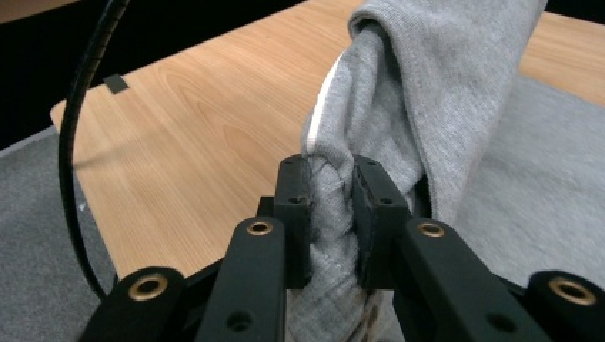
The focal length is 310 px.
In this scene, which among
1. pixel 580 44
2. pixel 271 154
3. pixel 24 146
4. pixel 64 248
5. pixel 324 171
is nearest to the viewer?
pixel 324 171

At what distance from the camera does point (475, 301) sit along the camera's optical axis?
5.1 centimetres

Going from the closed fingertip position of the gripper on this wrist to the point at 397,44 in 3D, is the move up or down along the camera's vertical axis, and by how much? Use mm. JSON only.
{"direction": "up", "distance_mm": 59}

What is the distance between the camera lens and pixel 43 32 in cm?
105.4

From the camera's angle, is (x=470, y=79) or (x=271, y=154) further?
(x=271, y=154)

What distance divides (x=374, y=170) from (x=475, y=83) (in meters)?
0.10

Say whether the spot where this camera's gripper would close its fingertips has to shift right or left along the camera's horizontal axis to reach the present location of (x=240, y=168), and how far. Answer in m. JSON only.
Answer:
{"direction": "left", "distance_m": 0.064}

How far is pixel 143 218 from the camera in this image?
249 millimetres

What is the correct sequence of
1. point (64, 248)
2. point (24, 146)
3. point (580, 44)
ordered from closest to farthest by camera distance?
1. point (580, 44)
2. point (64, 248)
3. point (24, 146)

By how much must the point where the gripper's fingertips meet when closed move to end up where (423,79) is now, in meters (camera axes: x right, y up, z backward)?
(0.046, 0.048, -0.028)

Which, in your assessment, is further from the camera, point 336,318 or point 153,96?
point 153,96

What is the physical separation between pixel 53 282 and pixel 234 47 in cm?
92.8

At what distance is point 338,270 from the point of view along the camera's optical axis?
0.09 meters

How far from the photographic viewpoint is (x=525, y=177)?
239 mm

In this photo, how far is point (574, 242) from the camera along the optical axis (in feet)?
0.66

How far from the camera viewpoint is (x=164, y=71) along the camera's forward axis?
0.41 meters

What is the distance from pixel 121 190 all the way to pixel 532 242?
32.0cm

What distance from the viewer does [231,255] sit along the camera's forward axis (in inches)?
2.45

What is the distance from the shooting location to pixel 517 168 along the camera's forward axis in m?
0.24

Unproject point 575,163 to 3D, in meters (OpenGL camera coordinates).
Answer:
(0.218, 0.006, -0.245)

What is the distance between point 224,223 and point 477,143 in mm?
179

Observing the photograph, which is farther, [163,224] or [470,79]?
[163,224]

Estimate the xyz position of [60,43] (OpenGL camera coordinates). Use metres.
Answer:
(-0.860, 0.455, -1.097)

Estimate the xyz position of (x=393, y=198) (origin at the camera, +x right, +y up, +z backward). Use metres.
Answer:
(0.023, -0.007, -0.080)

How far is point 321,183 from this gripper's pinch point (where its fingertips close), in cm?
0.8

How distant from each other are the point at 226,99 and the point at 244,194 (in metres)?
0.14

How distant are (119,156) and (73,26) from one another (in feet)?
3.73
